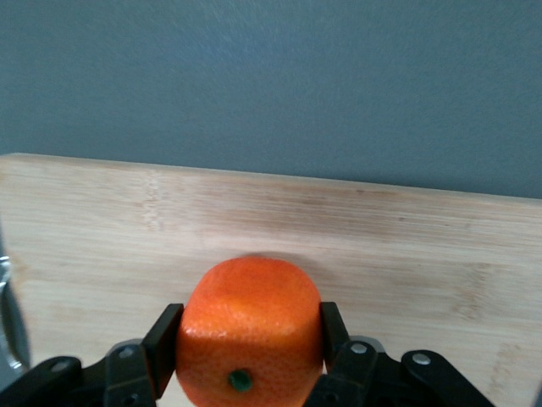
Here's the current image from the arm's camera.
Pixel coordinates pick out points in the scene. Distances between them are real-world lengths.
Q: Can you measure point (x=320, y=93) to point (x=309, y=156)? Use a full sentence.
A: A straight line from point (x=320, y=93) to point (x=309, y=156) would be 0.033 meters long.
Q: Point (x=304, y=72) to point (x=38, y=390), how far? Use a full sentence.
A: Point (x=304, y=72) and point (x=38, y=390) sit about 0.165 meters from each other.
Q: Distance, point (x=124, y=246) to point (x=324, y=387)? Use a full sentence.
A: Between point (x=124, y=246) and point (x=324, y=387), the distance is 0.144 meters.
Q: Depth of point (x=304, y=72) from the viewer? Use a full sentence.
A: Point (x=304, y=72) sits 0.169 meters from the camera.
Q: depth of point (x=124, y=246)
Use a full sentence.
A: The depth of point (x=124, y=246) is 0.188 meters.
